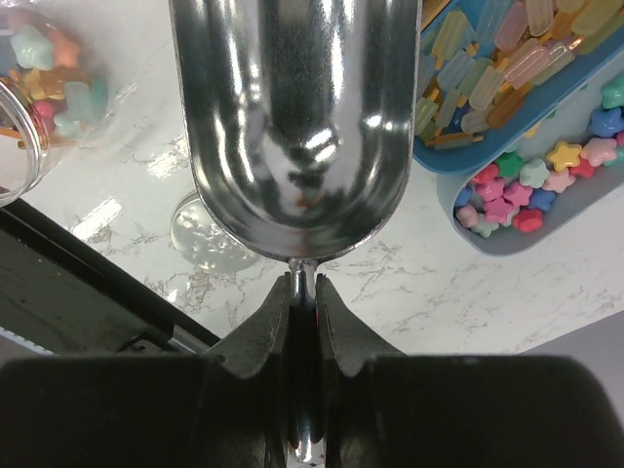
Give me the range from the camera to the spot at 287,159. 10.4 cm
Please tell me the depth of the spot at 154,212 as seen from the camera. 32.7 cm
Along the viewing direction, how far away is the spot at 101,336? 41.2 cm
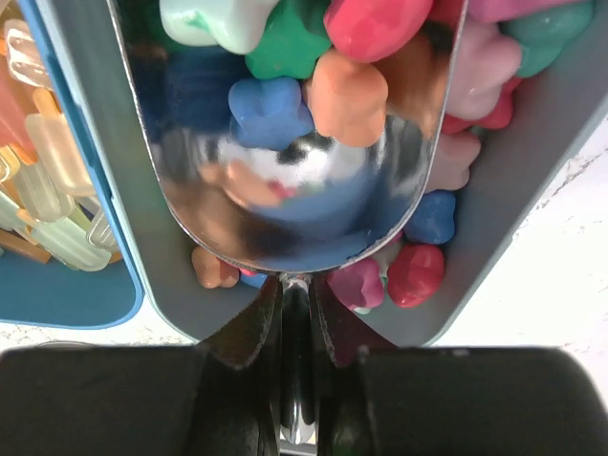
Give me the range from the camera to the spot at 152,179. 10.2 cm
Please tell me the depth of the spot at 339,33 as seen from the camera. 6.8 cm
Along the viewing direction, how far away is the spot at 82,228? 13.1 cm
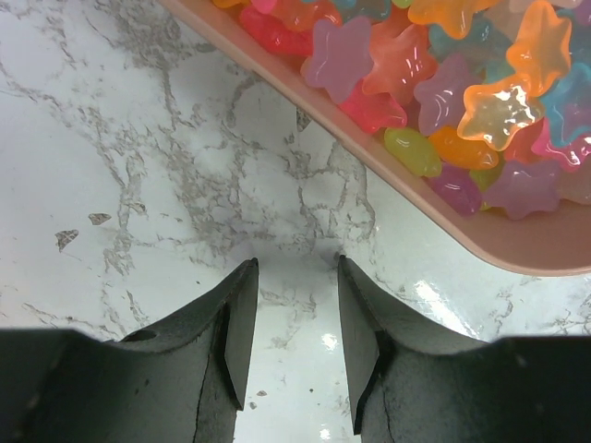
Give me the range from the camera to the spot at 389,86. 10.1 cm
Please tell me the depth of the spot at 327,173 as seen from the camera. 13.2 cm
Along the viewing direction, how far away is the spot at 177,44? 11.3 cm
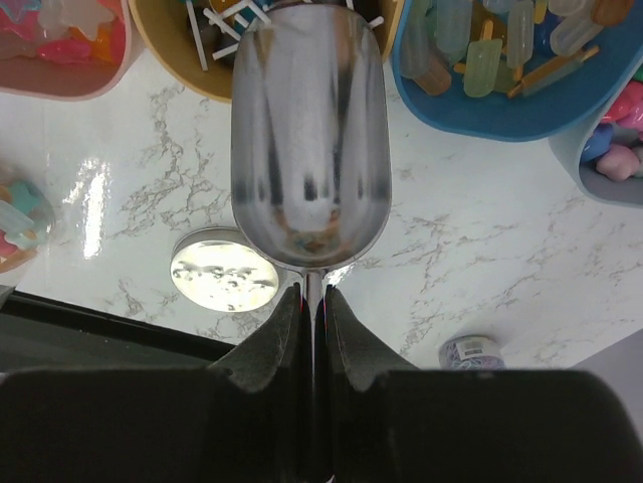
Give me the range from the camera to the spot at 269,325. 10.2 cm
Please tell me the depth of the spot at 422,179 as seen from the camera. 25.4 cm
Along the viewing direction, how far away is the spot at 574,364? 42.0 cm
